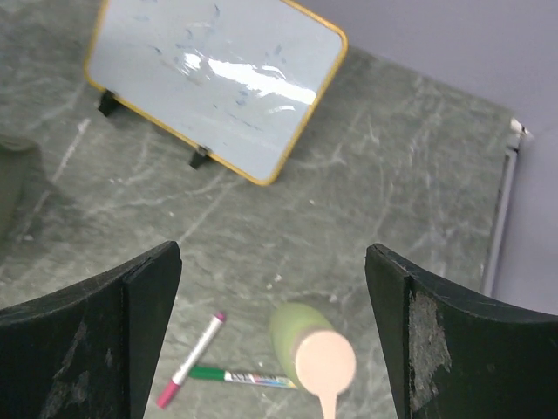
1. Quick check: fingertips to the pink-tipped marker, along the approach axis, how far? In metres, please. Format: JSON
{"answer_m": 0.009}
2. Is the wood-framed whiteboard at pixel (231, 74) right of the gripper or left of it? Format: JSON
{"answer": "left"}
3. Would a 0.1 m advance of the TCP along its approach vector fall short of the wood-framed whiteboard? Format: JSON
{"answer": true}
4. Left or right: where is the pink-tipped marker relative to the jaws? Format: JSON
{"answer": "left"}
